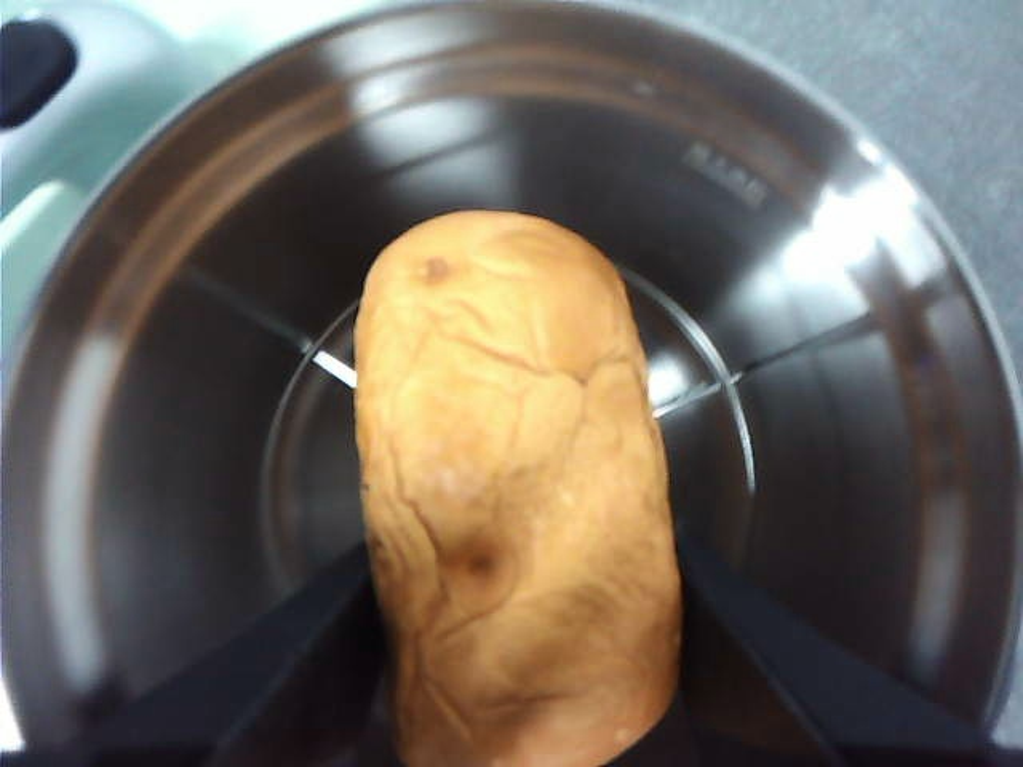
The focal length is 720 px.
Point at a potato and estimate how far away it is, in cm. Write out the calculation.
Position in the image: (517, 510)
Opposite edges: (363, 509), (665, 472)
Size in pixels = sqrt((665 - 363)**2 + (509 - 472)**2) = 304 px
Real size ~ 4.3 cm
Depth = focal length * real size / size in pixels = 720 * 4.3 / 304 = 10.2 cm
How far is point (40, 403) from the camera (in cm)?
10.8
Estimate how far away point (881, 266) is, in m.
0.121
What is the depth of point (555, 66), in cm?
11.9
